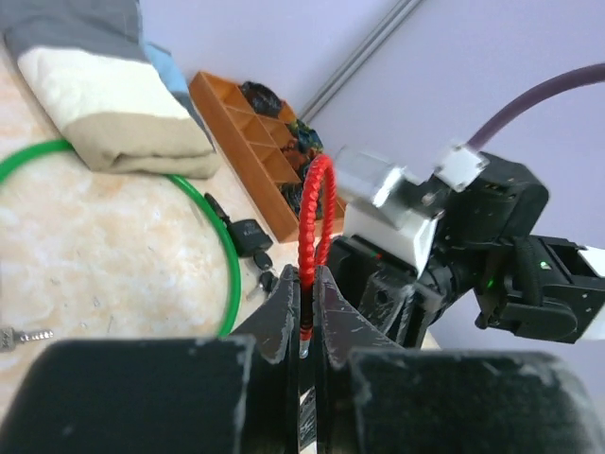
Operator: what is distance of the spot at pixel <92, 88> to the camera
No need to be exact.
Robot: 17 in
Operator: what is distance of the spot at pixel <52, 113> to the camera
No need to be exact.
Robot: 16 in
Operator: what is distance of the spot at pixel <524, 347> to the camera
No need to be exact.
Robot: 28 in
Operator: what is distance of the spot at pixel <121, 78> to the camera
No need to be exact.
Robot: 19 in
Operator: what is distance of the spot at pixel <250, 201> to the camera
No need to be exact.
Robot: 24 in
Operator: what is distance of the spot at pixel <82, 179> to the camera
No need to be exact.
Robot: 16 in
